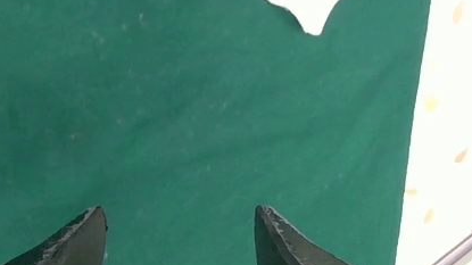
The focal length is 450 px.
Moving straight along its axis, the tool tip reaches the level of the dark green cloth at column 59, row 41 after 8.3 cm.
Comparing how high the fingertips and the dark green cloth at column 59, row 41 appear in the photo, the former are lower.
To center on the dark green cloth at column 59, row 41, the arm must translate left.
